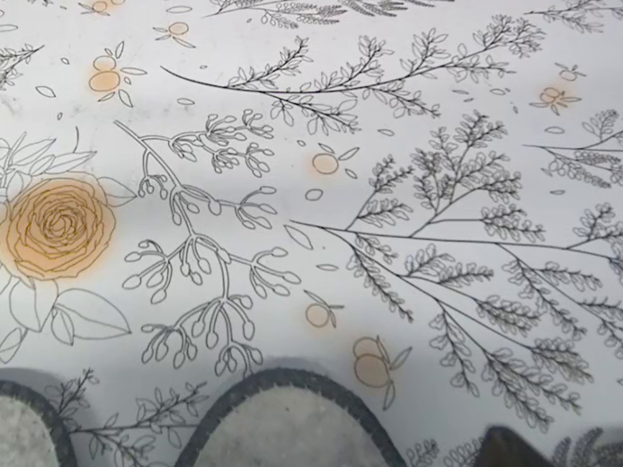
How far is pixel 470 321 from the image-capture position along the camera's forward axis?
20.0 centimetres

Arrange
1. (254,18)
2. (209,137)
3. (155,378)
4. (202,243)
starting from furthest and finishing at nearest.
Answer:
(254,18)
(209,137)
(202,243)
(155,378)

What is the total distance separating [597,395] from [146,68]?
0.581ft

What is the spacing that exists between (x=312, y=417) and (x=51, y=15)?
0.629ft

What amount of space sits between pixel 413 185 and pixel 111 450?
0.127m

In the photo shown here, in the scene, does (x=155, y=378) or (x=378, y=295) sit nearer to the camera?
(x=155, y=378)

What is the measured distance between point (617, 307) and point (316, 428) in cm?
10.1

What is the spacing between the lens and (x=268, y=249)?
0.661 ft

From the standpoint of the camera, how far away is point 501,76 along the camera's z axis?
257mm

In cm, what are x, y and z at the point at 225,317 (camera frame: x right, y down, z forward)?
(-2.7, 2.3, 18.6)

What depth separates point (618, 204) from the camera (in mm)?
231

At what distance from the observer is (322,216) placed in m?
0.211

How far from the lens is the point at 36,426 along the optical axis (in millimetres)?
152

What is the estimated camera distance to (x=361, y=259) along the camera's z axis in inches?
8.06

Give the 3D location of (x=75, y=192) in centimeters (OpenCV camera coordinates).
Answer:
(-8.2, -1.2, 20.0)

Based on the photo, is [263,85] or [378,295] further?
[263,85]

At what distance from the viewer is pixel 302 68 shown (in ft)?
0.808

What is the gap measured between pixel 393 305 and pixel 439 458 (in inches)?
1.55

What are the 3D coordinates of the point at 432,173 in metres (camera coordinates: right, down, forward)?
(0.040, -0.021, 0.227)

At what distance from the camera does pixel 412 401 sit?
18.3cm

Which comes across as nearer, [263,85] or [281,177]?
[281,177]

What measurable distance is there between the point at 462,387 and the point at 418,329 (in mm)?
18

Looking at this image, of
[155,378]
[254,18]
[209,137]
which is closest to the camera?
[155,378]
